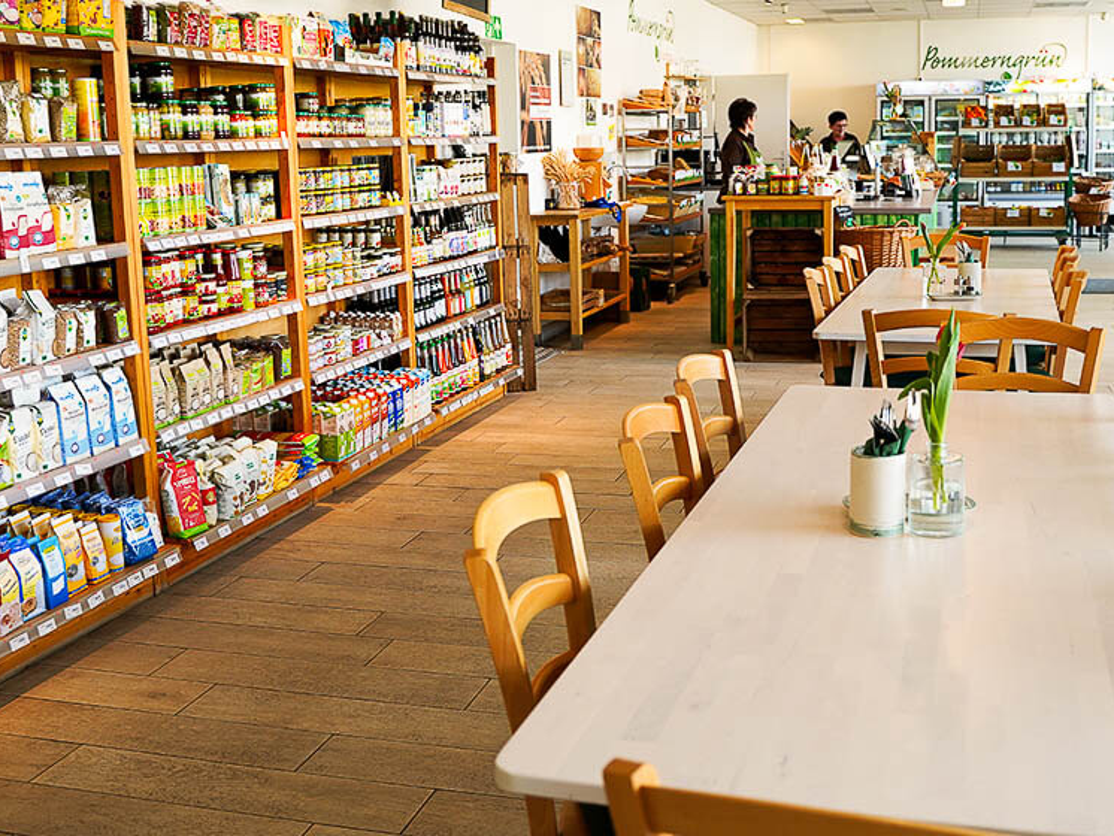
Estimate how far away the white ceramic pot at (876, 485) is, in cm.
241.2
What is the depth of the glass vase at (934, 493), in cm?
241.8
